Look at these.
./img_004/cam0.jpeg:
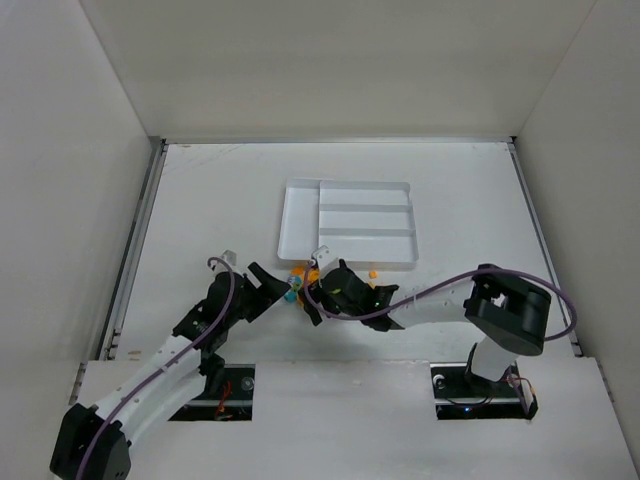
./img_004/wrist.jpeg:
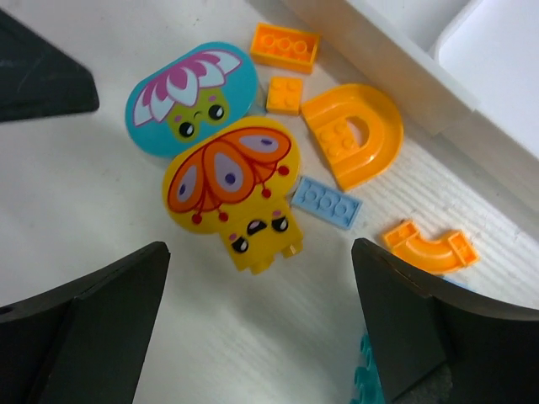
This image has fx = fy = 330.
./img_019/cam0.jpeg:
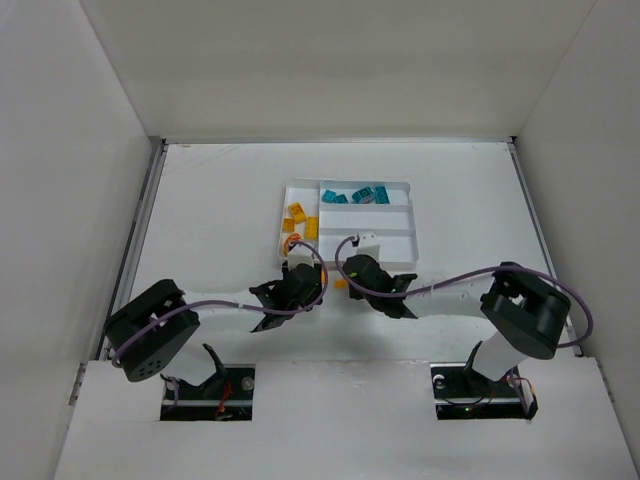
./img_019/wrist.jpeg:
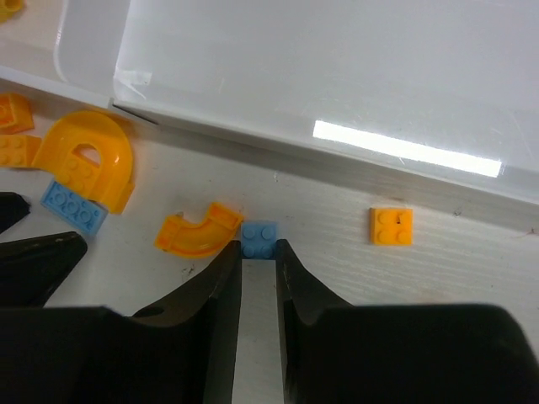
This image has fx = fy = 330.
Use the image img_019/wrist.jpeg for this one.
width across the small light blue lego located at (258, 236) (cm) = 1.6
